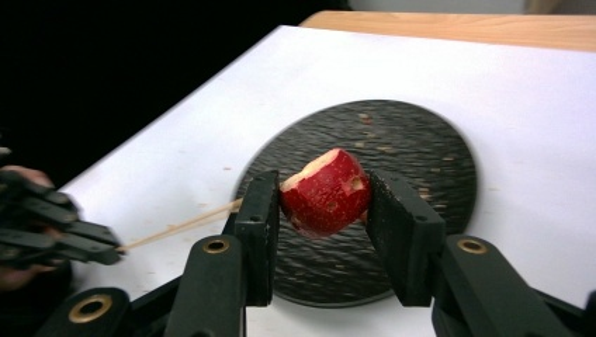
Question: Test: the red hollowed fruit at (325, 193) width greater than 40 mm? True or false?
Answer: False.

Question: closer to camera: the thin wooden skewer at (189, 223) or the red hollowed fruit at (325, 193)?
Answer: red hollowed fruit

